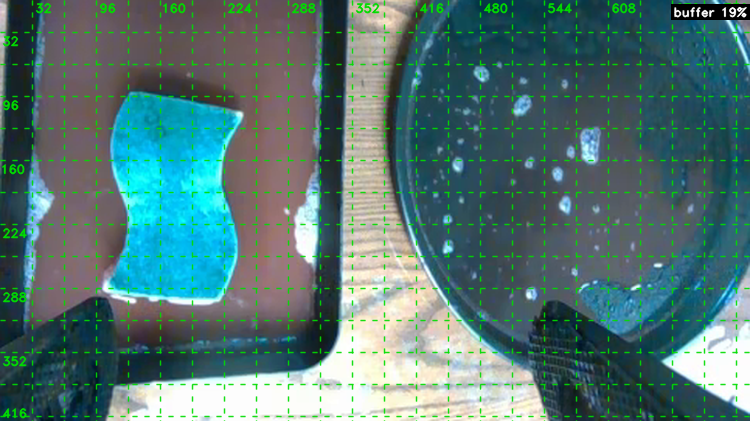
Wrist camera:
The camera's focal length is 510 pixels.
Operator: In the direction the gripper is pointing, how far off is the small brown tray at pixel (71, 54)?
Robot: 22.2 centimeters
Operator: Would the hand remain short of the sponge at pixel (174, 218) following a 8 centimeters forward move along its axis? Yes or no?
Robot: Yes
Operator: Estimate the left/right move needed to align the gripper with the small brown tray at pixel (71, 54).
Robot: Left by 15.0 centimeters
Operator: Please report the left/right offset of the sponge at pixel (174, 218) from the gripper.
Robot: Left by 8.6 centimeters
